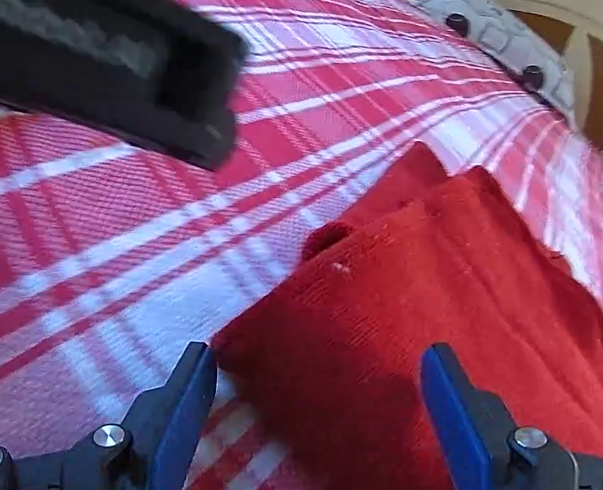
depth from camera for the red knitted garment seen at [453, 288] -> 18.0 centimetres
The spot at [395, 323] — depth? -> 13.2 centimetres
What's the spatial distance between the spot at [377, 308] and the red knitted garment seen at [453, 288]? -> 6.5 centimetres
